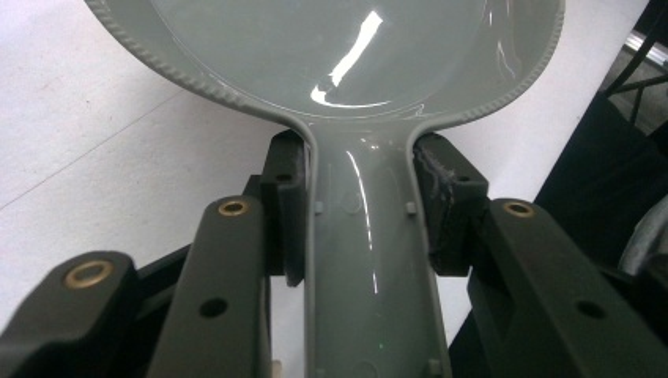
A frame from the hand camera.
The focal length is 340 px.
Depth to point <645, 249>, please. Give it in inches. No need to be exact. It's about 10 in away.
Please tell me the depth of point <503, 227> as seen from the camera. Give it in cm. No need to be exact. That's 7 cm.
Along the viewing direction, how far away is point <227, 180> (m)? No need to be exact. Approximately 0.18 m.
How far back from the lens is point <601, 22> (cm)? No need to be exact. 29 cm, roughly.
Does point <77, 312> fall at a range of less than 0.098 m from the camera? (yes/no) yes
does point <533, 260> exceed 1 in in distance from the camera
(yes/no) yes
